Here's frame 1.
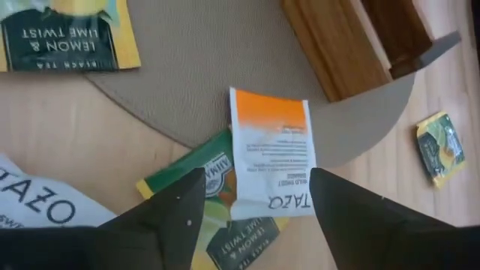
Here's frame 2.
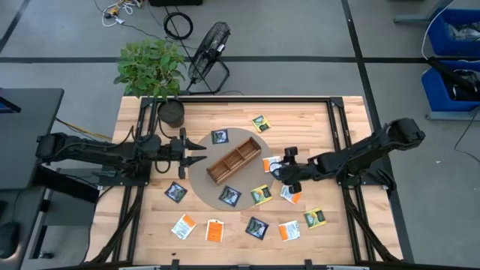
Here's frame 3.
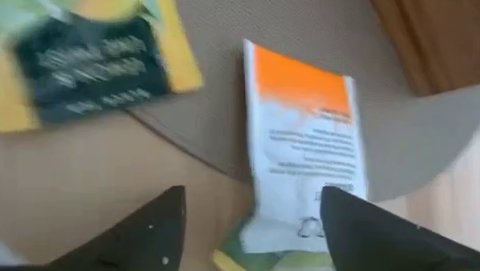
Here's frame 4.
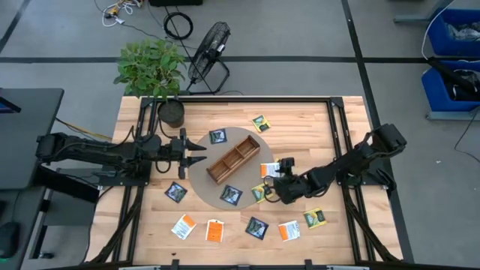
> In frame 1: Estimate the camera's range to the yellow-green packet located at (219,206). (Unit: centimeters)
13.5
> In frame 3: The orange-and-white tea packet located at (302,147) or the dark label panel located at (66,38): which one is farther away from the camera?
orange-and-white tea packet
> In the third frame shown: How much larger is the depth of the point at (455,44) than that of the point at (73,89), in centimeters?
7.1
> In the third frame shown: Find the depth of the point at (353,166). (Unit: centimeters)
14.7
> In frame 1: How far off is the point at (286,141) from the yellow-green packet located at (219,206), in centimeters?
5.9
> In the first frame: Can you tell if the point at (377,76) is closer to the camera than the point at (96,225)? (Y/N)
N
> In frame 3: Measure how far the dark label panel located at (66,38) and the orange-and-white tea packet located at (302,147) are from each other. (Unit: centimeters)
9.2
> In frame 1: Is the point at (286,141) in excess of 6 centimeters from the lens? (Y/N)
Y
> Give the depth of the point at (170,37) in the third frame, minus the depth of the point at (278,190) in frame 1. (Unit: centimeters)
-3.7
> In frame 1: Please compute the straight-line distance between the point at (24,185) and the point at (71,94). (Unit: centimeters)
4.4
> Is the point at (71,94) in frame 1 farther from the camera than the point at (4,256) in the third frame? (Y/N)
Y
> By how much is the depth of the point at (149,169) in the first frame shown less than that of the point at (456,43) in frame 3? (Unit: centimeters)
4.0
